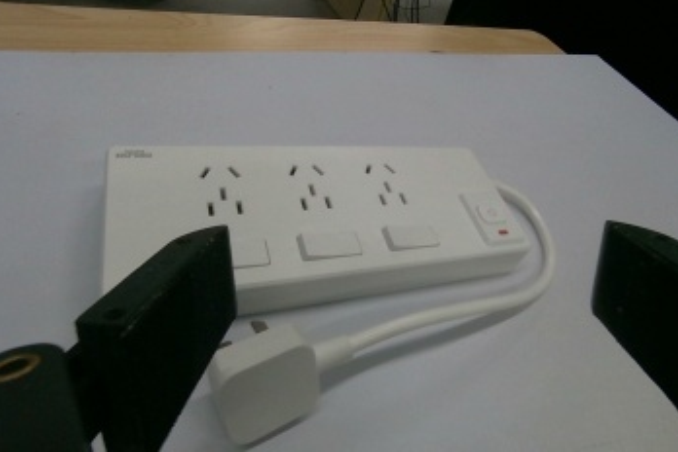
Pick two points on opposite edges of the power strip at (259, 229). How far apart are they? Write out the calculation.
Actual size ≈ 21.0 cm
Endpoints: (106, 228), (523, 232)
Size in the image = √((523 - 106)² + (232 - 228)²) = 417 px
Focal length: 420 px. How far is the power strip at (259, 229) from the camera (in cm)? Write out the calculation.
Depth = focal length × actual size / size in the image = 420 × 21.0 / 417 = 21.2 cm
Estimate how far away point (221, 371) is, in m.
0.140
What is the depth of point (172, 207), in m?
0.187
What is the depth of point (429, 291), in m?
0.231
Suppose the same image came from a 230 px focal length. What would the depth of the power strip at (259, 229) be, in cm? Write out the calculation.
Depth = focal length × actual size / size in the image = 230 × 21.0 / 417 = 11.6 cm
